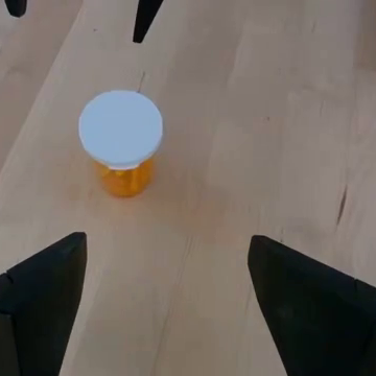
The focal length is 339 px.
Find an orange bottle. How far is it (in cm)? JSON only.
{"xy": [121, 141], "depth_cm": 18.1}
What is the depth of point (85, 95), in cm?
26.4
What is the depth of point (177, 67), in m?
0.274
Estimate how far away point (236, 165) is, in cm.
24.4
